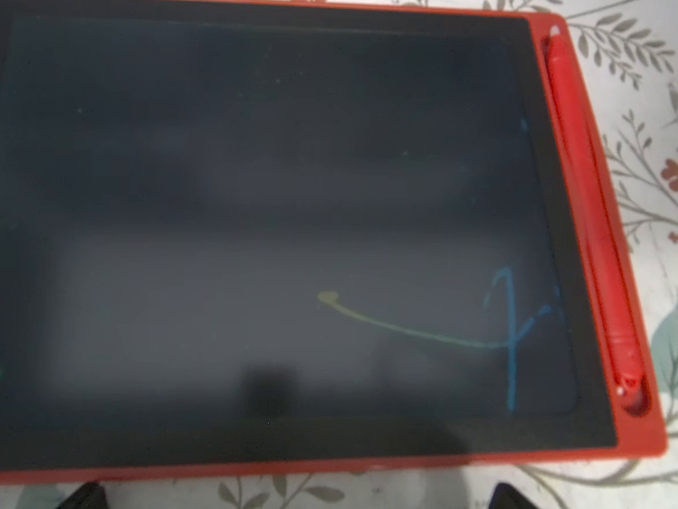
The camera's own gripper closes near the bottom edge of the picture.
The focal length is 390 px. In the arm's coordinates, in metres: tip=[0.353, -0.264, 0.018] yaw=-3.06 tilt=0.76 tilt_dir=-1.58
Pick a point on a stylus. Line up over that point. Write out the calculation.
Stylus: pixel (622, 341)
Spot straight below the gripper: (294, 497)
Gap right in the picture ≈ 0.096 m
Gap up in the picture ≈ 0.037 m
Picture right, in the arm's axes = (cos(yaw), sin(yaw)) = (cos(-3.06), sin(-3.06)) = (-0.997, -0.082)
Picture up, in the arm's axes = (-sin(yaw), cos(yaw)) = (0.082, -0.997)
Move = gap right × picture right + gap up × picture up = 0.096 × (-0.997, -0.082) + 0.037 × (0.082, -0.997) = (-0.093, -0.045) m
Goal = tip + move = (0.353, -0.264) + (-0.093, -0.045) = (0.260, -0.309) m
Distance to move = √((-0.093)² + (-0.045)²) = 0.103 m
Already lined up (within 0.02 m)? 0.103 ≥ 0.02, so no
